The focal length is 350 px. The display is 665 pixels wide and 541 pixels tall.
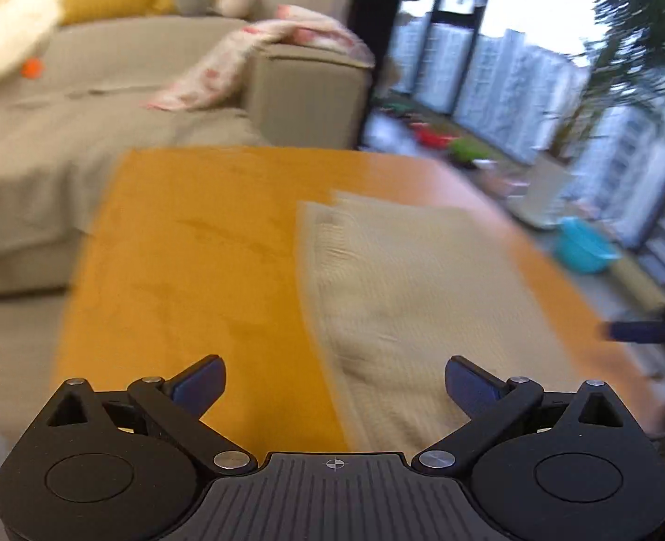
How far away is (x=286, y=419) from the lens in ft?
0.628

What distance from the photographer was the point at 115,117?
0.715m

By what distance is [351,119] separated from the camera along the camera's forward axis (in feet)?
2.605

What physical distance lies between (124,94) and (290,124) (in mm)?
644

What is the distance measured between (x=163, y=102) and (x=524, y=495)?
1.029m

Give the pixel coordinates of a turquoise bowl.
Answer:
(585, 245)

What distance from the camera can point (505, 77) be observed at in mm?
2172

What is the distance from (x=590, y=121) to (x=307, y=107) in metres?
1.595

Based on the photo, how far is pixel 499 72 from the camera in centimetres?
221.0

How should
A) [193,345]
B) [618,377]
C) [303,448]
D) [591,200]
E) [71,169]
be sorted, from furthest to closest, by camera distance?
1. [591,200]
2. [71,169]
3. [618,377]
4. [193,345]
5. [303,448]

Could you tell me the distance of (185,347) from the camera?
8.42 inches

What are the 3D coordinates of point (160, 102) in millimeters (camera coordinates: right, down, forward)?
(-472, -463, 796)

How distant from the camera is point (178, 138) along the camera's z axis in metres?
0.678

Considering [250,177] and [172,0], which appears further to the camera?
[172,0]

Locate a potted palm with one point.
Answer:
[635, 45]

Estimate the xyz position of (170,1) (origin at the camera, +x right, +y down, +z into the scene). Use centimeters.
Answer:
(-59.9, -100.1, 89.7)

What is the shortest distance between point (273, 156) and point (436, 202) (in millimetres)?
240

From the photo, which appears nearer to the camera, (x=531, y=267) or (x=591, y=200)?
(x=531, y=267)

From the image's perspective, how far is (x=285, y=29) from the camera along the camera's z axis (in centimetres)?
70.6
